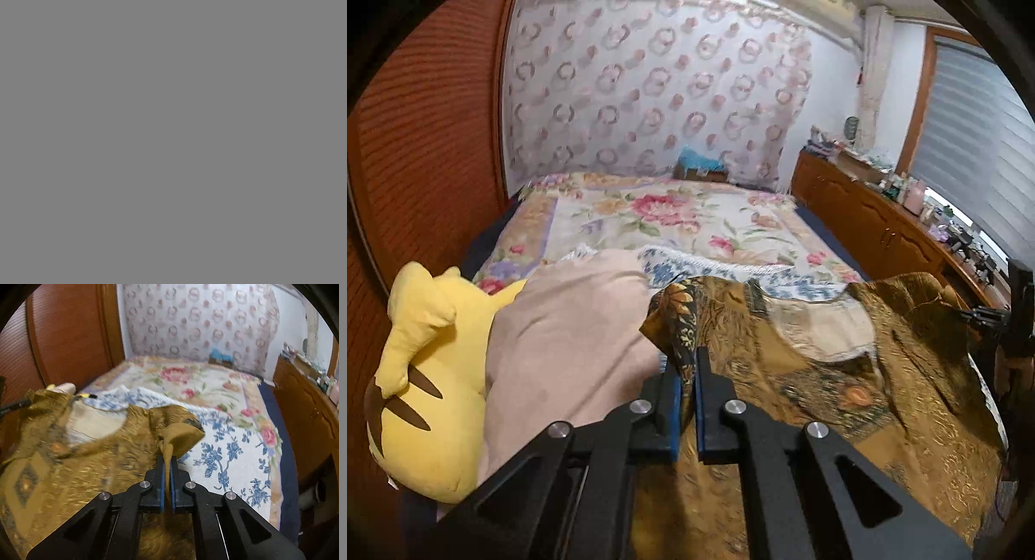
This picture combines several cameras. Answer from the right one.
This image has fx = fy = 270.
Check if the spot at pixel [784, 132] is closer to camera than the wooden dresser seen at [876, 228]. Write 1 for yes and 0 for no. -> 0
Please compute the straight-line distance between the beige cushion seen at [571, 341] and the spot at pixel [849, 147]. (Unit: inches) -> 82.3 in
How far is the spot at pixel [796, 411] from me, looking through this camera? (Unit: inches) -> 7.5 in
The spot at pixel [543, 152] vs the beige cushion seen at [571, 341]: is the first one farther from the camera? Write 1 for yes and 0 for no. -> 1
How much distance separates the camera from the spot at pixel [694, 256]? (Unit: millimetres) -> 785 mm
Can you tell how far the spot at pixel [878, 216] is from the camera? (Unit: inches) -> 51.0 in
